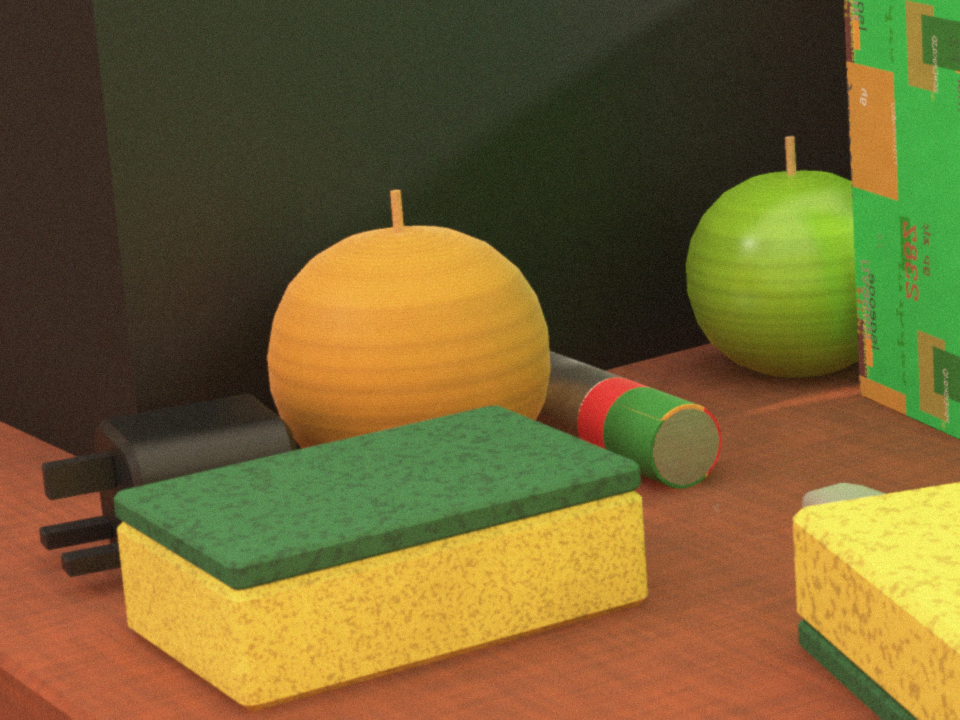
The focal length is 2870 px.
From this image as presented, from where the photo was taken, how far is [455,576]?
59.2cm

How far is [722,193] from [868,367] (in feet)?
0.286

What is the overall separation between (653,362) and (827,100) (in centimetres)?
9.5

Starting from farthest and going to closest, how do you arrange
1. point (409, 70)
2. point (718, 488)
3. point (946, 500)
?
point (409, 70) → point (718, 488) → point (946, 500)

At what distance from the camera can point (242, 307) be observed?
2.410ft

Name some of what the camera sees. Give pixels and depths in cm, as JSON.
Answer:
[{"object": "sponge", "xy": [380, 552], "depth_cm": 58.2}]

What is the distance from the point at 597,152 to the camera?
2.588 ft

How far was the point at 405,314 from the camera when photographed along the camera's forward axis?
675 millimetres

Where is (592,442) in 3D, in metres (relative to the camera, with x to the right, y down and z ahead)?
(0.028, 0.020, 0.712)

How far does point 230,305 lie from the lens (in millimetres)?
733

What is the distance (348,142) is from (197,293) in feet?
0.187

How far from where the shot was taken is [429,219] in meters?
0.762

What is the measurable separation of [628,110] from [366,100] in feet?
0.280

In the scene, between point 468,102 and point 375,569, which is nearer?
point 375,569

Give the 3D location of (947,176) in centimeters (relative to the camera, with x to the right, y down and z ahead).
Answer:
(11.4, -4.5, 69.9)

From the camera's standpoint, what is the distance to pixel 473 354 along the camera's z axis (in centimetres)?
67.7

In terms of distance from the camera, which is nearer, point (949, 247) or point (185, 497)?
point (185, 497)

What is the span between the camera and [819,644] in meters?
0.575
